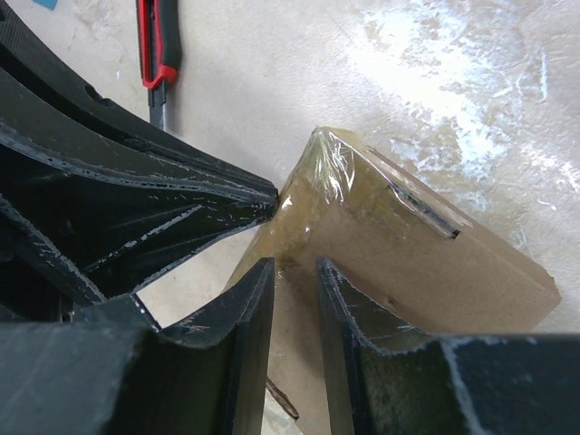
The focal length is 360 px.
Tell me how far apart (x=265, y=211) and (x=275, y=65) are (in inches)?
4.72

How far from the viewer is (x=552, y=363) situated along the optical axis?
1.26 inches

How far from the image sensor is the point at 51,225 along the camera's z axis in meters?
0.105

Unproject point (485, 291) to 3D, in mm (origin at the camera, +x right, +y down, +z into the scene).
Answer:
(61, 22, 115)

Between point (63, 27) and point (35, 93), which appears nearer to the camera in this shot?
point (35, 93)

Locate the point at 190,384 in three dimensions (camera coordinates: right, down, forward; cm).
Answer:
(-1.5, 2.3, 5.1)

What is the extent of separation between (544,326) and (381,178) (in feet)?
0.342

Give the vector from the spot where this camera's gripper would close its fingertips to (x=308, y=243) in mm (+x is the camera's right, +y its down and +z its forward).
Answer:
(6, -9, 1)

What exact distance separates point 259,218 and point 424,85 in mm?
109

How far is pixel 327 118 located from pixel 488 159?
0.090m

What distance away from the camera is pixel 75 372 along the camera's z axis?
3.2cm

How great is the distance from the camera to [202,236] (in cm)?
14.9

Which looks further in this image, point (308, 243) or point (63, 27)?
point (63, 27)

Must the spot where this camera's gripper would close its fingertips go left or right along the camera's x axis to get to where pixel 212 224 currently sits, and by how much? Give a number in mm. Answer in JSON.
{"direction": "left", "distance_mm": 33}

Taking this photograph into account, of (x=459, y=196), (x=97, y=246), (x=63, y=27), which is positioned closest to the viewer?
(x=97, y=246)

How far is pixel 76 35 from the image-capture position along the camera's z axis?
347mm

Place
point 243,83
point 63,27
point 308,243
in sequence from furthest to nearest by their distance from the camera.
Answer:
point 63,27
point 243,83
point 308,243

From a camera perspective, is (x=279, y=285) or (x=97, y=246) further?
(x=279, y=285)

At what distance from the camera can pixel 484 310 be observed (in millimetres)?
116

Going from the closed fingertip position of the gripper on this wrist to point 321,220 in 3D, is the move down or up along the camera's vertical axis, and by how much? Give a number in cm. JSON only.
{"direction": "up", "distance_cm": 1.9}

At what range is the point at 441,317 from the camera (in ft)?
0.403

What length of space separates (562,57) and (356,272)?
129mm

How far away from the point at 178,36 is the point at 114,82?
0.090 metres

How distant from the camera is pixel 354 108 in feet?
0.658

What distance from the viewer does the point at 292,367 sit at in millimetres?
156

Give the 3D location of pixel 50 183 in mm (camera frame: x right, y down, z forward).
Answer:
(-71, -11, 102)

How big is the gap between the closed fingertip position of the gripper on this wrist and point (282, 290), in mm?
16
